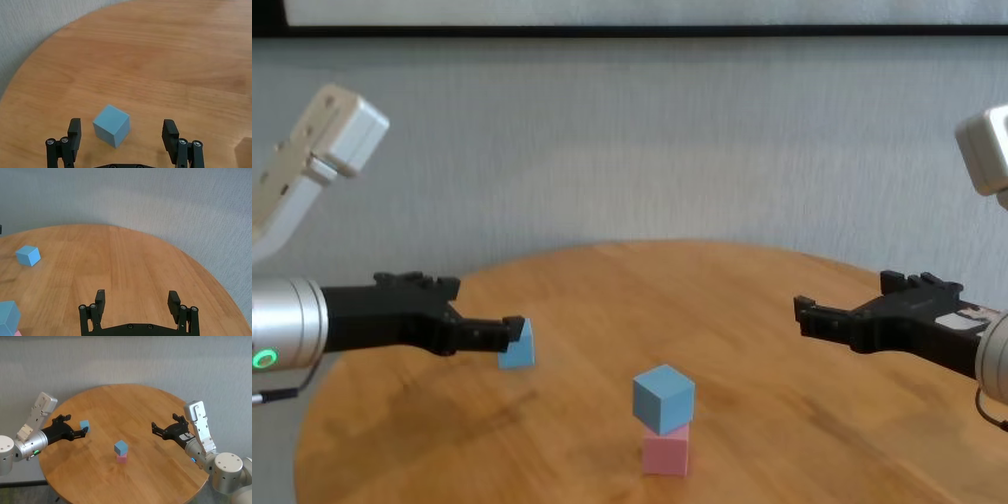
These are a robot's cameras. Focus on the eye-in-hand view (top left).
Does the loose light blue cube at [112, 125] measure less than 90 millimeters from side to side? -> Yes.
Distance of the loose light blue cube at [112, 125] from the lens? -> Approx. 223 millimeters.
